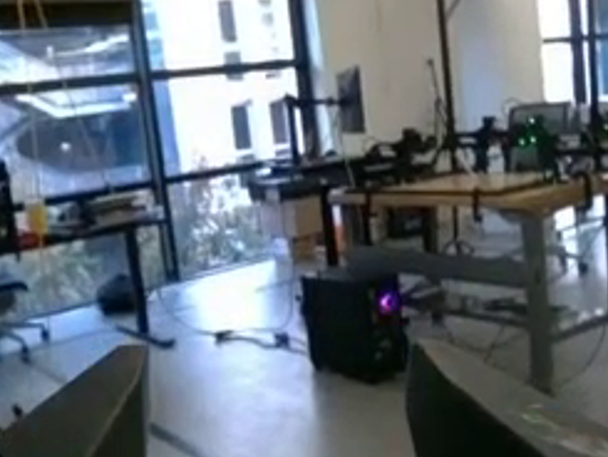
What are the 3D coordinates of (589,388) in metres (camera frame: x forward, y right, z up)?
(3.596, 1.217, -0.691)

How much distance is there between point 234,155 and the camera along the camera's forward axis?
5.89 metres

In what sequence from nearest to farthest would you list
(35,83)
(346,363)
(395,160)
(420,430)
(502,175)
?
(420,430) < (502,175) < (346,363) < (395,160) < (35,83)

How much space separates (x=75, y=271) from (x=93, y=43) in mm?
1548

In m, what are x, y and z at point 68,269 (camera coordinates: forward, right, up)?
(5.207, -1.557, -0.269)

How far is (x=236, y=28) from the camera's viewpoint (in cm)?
587.7

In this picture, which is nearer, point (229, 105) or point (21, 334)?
point (21, 334)

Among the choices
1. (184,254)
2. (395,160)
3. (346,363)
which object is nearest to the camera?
(346,363)

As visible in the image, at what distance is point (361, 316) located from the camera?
165.23 inches

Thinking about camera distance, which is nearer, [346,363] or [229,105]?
[346,363]

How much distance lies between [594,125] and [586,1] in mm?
2101

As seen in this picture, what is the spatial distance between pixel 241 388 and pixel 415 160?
1784 millimetres

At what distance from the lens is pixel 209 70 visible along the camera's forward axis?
5.79 m

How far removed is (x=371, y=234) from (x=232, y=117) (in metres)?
1.77

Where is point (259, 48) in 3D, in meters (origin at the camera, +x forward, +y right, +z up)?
(5.966, -0.340, 1.312)

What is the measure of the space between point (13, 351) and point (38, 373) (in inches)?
22.74

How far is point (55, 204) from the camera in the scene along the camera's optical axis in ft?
17.15

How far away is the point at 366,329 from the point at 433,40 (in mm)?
2496

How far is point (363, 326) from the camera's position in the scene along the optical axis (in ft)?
13.75

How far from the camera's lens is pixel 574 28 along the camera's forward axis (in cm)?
566.7

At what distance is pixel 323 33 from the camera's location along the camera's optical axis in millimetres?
5624

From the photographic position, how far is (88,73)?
211.64 inches

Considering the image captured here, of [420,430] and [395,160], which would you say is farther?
[395,160]
